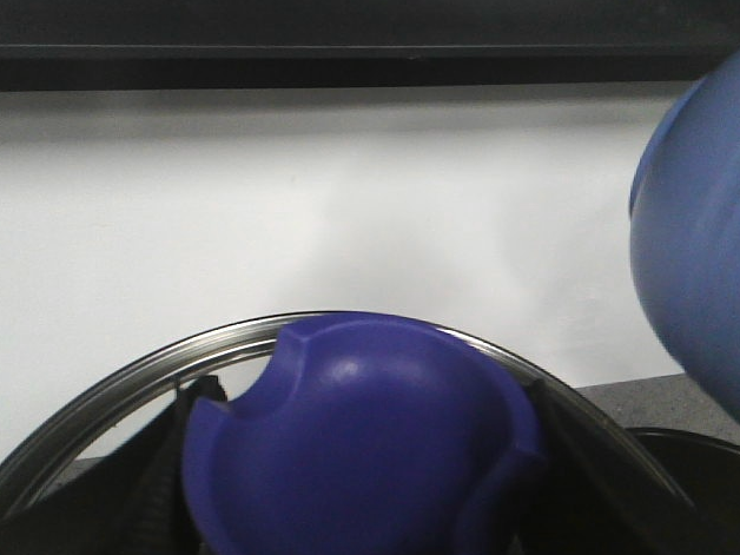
<question>depth of pixel 529,443
Measure in cm. Round it.</question>
<answer>10 centimetres.</answer>
<question>Does the blue knob seen at 357,442 appear deeper in the image than pixel 133,451?</question>
<answer>Yes.</answer>
<question>Let me know the depth of pixel 329,425. Measure in cm. Round it.</question>
<answer>11 centimetres.</answer>
